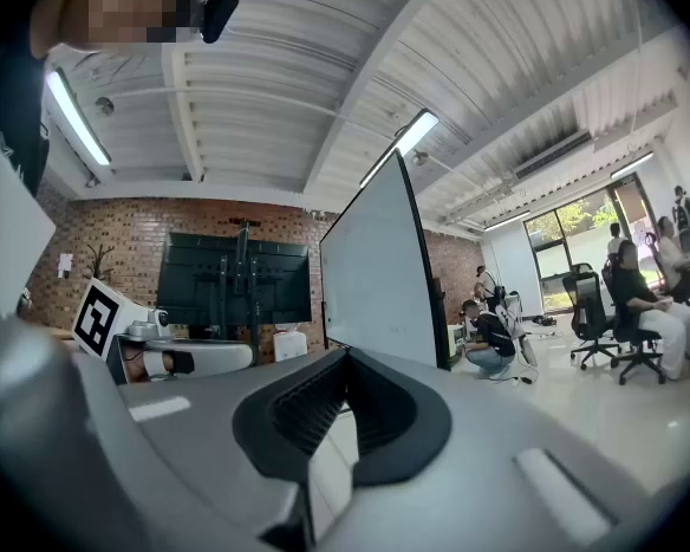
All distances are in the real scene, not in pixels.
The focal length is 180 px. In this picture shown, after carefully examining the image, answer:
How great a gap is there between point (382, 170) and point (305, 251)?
941 mm

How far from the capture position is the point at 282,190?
79.35 inches

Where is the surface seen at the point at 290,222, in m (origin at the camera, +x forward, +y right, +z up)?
(1.988, -0.647, 0.617)

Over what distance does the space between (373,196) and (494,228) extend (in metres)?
4.603

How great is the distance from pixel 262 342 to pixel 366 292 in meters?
1.349

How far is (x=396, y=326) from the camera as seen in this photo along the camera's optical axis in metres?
0.649

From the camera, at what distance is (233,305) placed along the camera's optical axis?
1053 millimetres

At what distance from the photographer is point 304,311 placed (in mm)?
1331

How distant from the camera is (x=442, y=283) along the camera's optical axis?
299.3cm

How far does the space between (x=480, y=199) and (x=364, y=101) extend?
2714 millimetres

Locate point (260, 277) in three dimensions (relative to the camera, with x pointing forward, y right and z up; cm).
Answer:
(116.0, -57.6, -1.2)

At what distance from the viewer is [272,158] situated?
1.671 metres

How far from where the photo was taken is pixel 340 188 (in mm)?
2362

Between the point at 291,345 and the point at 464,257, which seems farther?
the point at 464,257

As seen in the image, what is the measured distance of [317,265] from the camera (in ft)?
6.629

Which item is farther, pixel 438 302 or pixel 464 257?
pixel 464 257

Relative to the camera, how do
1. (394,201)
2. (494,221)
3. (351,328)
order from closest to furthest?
1. (394,201)
2. (351,328)
3. (494,221)

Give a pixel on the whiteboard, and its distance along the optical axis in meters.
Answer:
(378, 266), 0.758 meters
